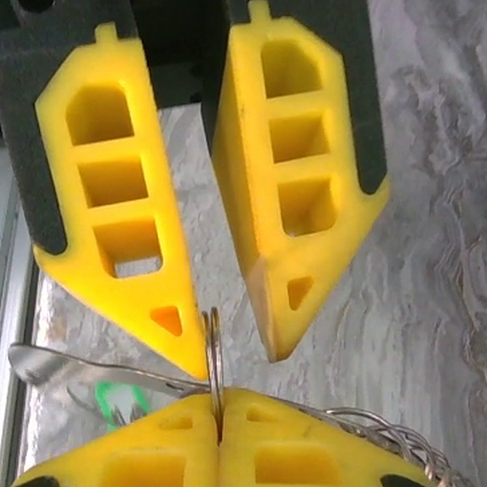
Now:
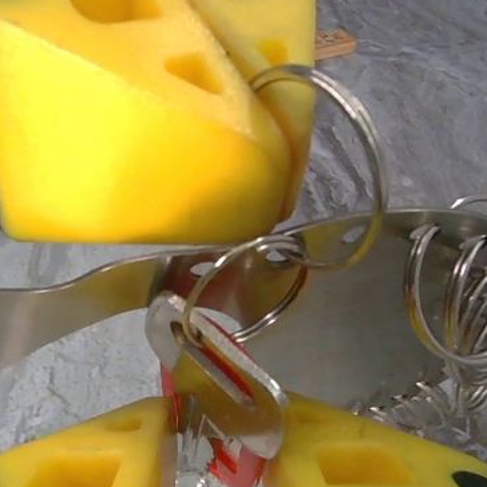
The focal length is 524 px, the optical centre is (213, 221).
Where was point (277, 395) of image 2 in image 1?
moved
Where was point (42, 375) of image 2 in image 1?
hidden
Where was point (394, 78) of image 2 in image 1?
out of view
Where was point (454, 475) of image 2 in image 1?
on the gripper
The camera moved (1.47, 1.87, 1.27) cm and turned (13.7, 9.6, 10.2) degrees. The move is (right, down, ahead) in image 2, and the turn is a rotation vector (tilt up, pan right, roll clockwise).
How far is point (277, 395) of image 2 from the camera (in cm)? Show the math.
Same point in image 1: it moved, so can't triangulate
Estimated depth ≈ 7.5 cm
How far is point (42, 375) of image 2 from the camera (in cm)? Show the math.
Same point in image 1: hidden, so can't triangulate
Estimated depth ≈ 29.2 cm
